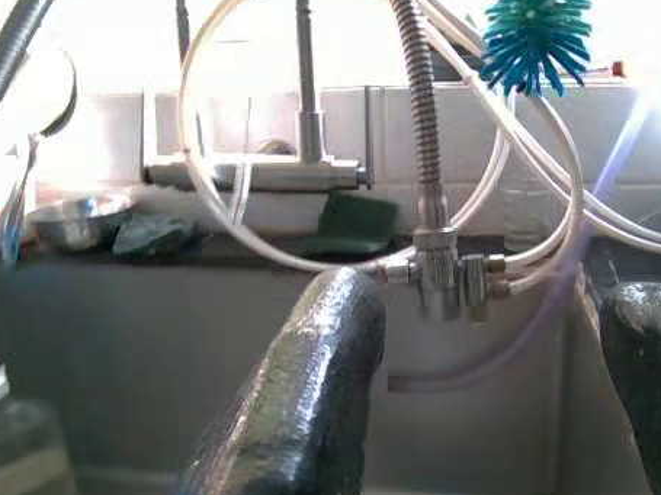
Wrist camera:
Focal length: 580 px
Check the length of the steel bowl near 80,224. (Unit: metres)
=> 0.076
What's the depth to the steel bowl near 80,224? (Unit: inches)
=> 18.7
